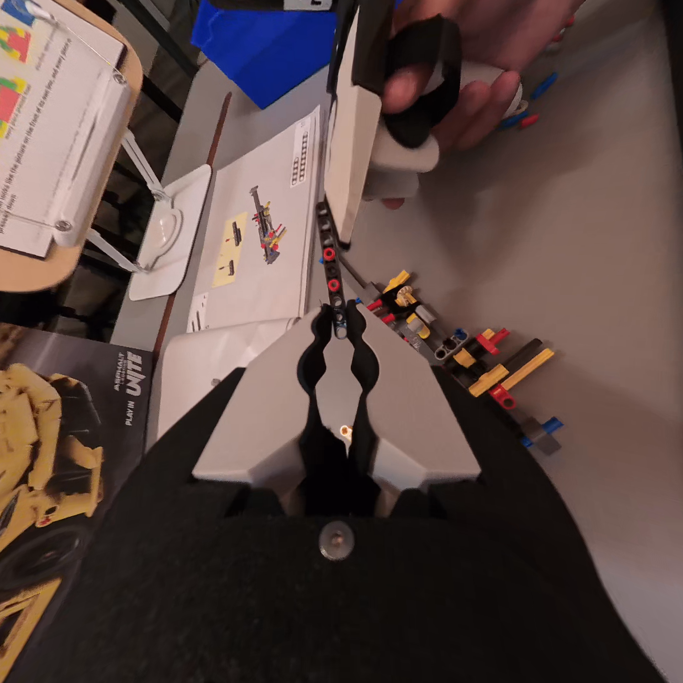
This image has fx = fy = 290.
For this image, determine the depth of the open instruction booklet at pixel (258, 236). Measure in millimetres. Return JSON. -> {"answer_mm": 339}
Of the black holed beam at pixel (330, 266) and the blue bin at pixel (266, 48), which is a longer way from the camera? Return JSON. -> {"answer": "blue bin"}
Kindly provide the distance between the blue bin at pixel (266, 48) and the open instruction booklet at pixel (258, 236). Measure in millimetres. Return JSON. -> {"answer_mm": 228}
Range to the spot at pixel (572, 52)? Measure in millimetres. Return JSON. -> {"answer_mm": 204}
The spot at pixel (495, 241) is how far from the camera? Measure in millimetres. Return JSON. -> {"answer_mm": 198}
Which has the larger depth value, the spot at pixel (496, 450) or the spot at pixel (598, 51)? Return JSON. -> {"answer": "spot at pixel (598, 51)"}
Which one is more in the foreground, the spot at pixel (109, 495) or the spot at pixel (608, 413)? Return JSON. -> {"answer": "spot at pixel (608, 413)"}
